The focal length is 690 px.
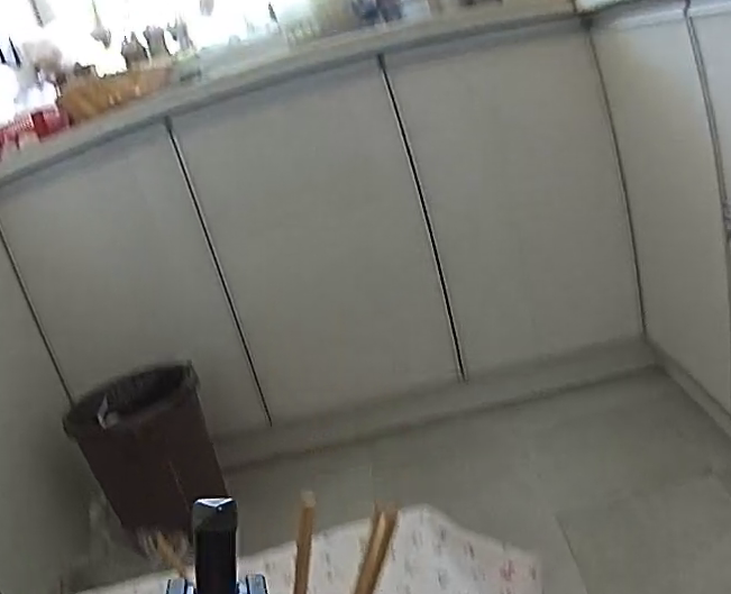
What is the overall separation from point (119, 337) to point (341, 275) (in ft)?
1.49

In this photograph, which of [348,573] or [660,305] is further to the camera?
[660,305]

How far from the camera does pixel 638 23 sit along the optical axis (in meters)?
0.98

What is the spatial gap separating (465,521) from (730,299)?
21.83 inches

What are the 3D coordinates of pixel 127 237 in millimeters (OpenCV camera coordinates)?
(-441, -121, 1251)

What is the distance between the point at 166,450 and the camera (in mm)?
1090

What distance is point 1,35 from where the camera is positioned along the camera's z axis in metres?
1.47

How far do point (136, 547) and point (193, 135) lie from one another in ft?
2.44

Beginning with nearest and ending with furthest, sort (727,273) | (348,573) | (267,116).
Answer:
(348,573), (727,273), (267,116)

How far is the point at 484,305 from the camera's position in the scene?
4.373 feet

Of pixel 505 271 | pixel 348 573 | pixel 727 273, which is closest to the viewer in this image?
pixel 348 573

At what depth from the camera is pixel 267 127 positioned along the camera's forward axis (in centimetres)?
121.2

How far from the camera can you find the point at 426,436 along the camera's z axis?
4.493 feet

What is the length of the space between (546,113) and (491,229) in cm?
24.5

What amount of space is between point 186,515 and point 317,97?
2.550 feet

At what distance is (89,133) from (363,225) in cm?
52.7

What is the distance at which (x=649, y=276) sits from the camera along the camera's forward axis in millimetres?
1271

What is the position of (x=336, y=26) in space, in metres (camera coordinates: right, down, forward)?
(-0.042, -0.641, 1.553)

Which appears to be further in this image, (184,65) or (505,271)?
(184,65)

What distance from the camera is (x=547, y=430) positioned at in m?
1.28

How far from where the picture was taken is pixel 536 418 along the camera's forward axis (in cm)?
133.8

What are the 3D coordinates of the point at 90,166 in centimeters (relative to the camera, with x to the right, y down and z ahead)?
(-49.7, -25.8, 120.8)
